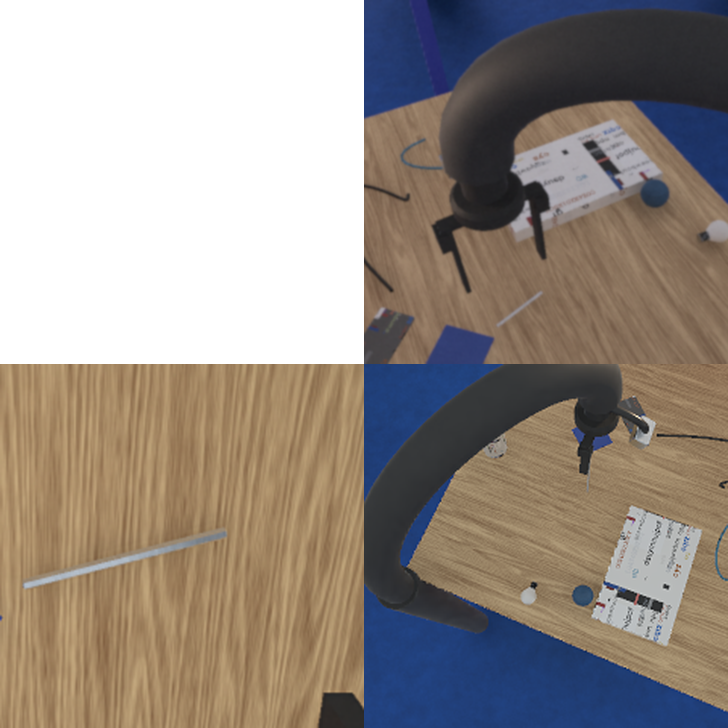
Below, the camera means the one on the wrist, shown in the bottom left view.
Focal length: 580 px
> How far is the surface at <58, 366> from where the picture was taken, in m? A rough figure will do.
Close to 0.19m.
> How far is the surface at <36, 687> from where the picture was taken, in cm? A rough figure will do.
It's roughly 22cm from the lens.
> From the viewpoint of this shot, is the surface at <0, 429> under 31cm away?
Yes.
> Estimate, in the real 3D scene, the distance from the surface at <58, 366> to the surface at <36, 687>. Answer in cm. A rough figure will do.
I get 12cm.
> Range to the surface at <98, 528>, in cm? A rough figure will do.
It's roughly 21cm from the lens.
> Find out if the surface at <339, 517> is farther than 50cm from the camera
No.
